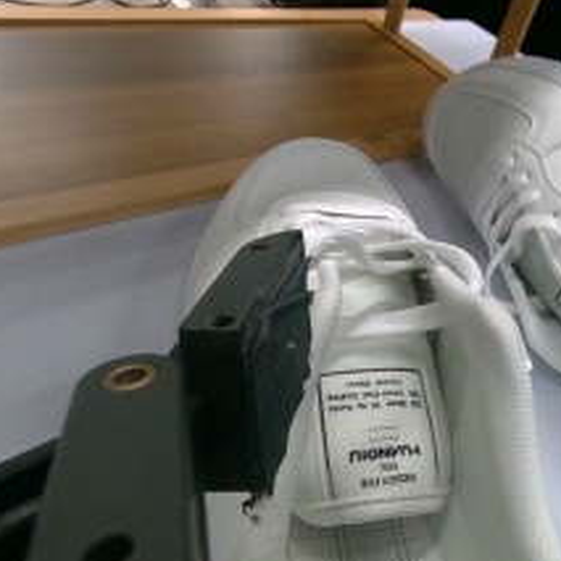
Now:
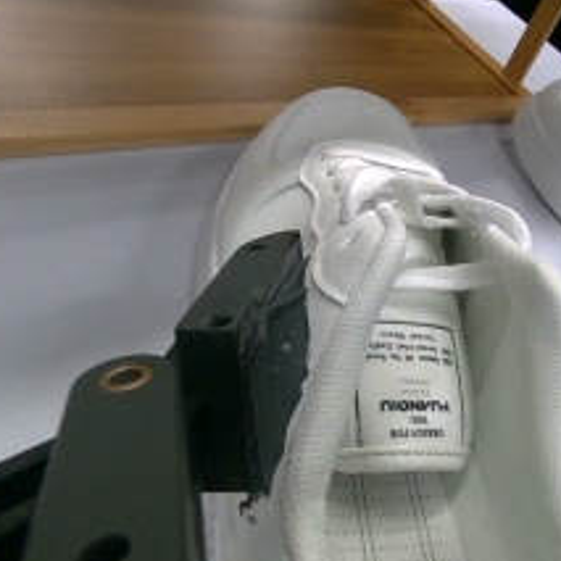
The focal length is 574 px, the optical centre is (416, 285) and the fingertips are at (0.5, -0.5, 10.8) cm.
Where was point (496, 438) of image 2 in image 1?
[471, 474]
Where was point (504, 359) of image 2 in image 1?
[469, 395]
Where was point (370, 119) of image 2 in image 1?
[331, 167]
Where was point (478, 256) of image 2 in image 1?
[433, 297]
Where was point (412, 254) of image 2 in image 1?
[372, 300]
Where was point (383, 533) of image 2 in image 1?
out of view
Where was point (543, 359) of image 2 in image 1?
[496, 397]
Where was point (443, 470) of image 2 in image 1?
[421, 513]
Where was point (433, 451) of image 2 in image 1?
[406, 496]
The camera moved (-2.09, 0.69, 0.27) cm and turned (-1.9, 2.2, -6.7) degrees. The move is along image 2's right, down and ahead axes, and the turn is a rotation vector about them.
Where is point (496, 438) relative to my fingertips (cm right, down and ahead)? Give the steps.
Same point in image 1: (471, 474)
Lens distortion: small
Without the rotation = (471, 474) rotated by (1.9, -2.2, 6.7) degrees = (427, 457)
Shift in x = 427 - 496 = -69 px
Pixels from centre = 427 - 416 = 11 px
Depth = (focal length * move right - pixels from centre * move ahead) / shift = (574 * (-2.09) - 11 * 0.27) / (-69) = (-1199.66 - 2.97) / (-69) = -1202.63 / (-69) = 17.4 cm
Right of the camera = (x - centre x) * depth / focal length = (496 - 416) * 17.4 / 574 = 2.4 cm
Down from the camera = (y - centre y) * depth / focal length = (438 - 285) * 17.4 / 574 = 4.6 cm
Offset = (right, down, depth) - fingertips = (2.4, 4.6, 17.4) - (0.5, -0.5, 10.8) = (1.9, 5.1, 6.6) cm
Would closing now pinch that exact spot? no
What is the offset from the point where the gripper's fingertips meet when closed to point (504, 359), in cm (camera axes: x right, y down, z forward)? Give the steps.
Same point in image 1: (469, 395)
Lens distortion: small
Without the rotation = (469, 395) rotated by (1.9, -2.2, 6.7) degrees = (435, 379)
Shift in x = 435 - 504 = -69 px
Pixels from centre = 435 - 416 = 19 px
Depth = (focal length * move right - pixels from centre * move ahead) / shift = (574 * (-2.09) - 19 * 0.27) / (-69) = (-1199.66 - 5.13) / (-69) = -1204.79 / (-69) = 17.5 cm
Right of the camera = (x - centre x) * depth / focal length = (504 - 416) * 17.5 / 574 = 2.7 cm
Down from the camera = (y - centre y) * depth / focal length = (359 - 285) * 17.5 / 574 = 2.3 cm
Offset = (right, down, depth) - fingertips = (2.7, 2.3, 17.5) - (0.5, -0.5, 10.8) = (2.2, 2.8, 6.7) cm
Would closing now pinch that exact spot? no
